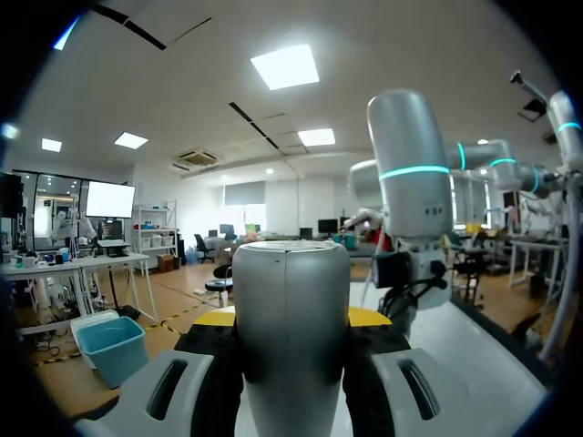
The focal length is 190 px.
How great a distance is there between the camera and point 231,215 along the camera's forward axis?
17.746 ft

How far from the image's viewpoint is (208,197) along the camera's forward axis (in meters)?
5.37

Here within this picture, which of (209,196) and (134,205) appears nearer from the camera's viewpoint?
(134,205)

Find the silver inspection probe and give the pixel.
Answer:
(291,337)

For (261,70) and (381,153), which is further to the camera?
(261,70)

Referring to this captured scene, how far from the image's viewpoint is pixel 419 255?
0.19 metres

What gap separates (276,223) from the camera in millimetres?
5153

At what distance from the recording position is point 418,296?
18.0 centimetres

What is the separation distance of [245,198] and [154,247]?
111.70 inches

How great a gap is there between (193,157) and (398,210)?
4416 millimetres

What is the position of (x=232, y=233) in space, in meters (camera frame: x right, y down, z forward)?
(-1.739, 0.231, 5.116)

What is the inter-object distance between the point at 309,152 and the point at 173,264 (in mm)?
4001

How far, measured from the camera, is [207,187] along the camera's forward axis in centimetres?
534.1

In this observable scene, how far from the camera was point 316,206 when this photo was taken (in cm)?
494.6

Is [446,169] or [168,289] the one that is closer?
[446,169]

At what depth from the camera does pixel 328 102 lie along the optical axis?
217.7 cm

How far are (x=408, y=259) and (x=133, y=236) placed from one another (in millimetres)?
4846

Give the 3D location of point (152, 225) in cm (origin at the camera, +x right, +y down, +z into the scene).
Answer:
(-327.3, 0.4, 352.4)
